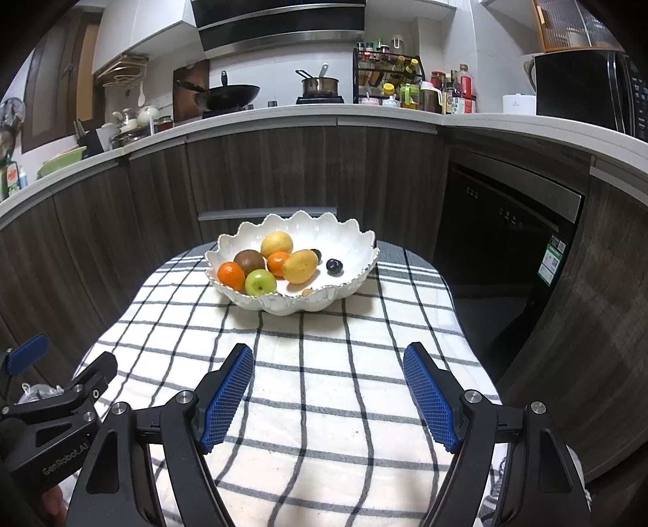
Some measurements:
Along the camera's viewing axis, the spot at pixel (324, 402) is 24 centimeters out.
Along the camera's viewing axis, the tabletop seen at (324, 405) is 24 centimeters out.
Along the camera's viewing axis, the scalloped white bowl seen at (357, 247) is 45 centimeters out.
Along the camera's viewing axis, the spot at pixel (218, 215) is 93 centimeters out.
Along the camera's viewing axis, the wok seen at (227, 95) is 80 centimeters out.
